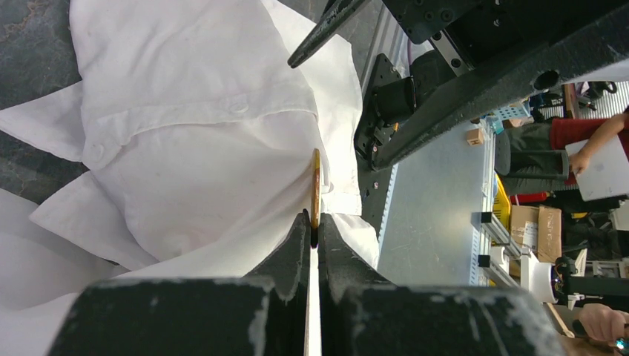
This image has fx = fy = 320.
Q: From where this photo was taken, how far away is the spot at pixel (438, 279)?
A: around 59.8 cm
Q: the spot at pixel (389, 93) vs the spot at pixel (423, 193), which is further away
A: the spot at pixel (423, 193)
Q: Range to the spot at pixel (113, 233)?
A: around 22.8 cm
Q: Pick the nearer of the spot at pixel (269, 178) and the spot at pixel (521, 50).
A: the spot at pixel (521, 50)
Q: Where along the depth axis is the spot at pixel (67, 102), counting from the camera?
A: around 22.9 cm
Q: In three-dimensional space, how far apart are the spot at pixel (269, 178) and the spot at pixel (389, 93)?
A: around 35.2 cm
